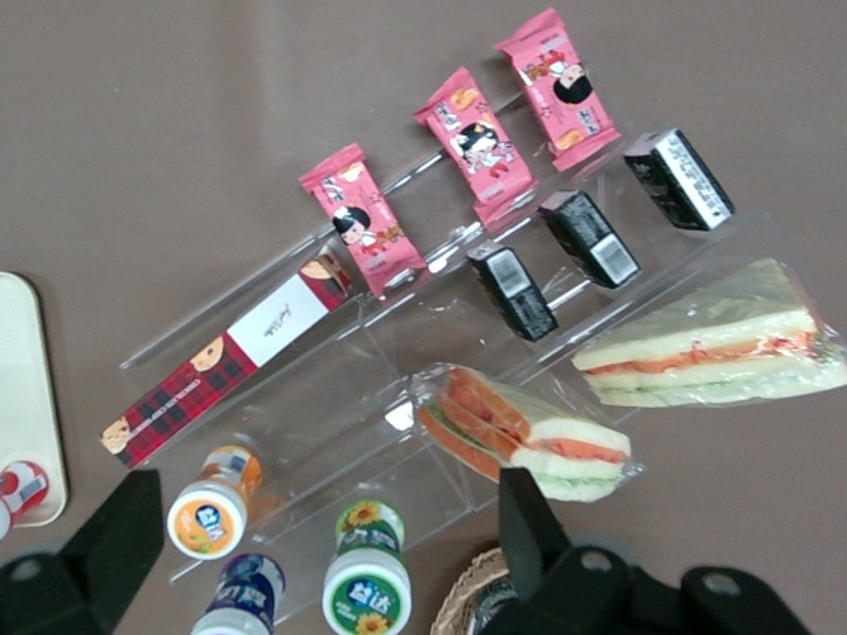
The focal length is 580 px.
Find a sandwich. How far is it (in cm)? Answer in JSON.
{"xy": [742, 340], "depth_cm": 32.4}
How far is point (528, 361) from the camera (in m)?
0.554
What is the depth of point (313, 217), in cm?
55.8
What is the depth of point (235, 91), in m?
0.546
